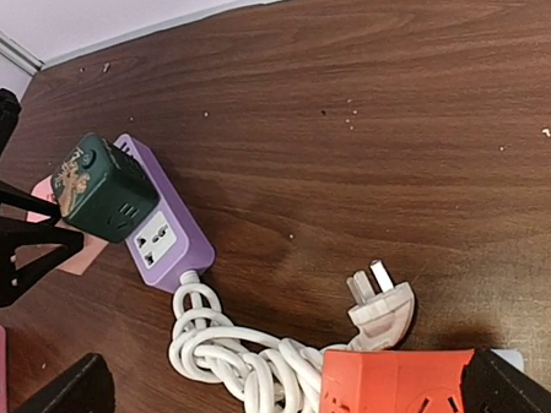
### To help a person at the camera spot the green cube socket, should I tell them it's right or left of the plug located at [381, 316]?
Left

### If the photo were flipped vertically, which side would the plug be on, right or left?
Right

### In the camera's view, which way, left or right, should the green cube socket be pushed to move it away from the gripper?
Left

